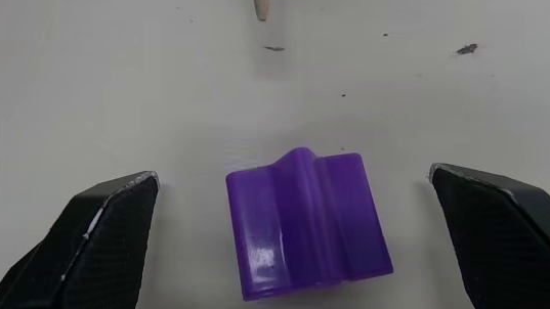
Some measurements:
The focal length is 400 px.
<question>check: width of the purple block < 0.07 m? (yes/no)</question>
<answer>yes</answer>
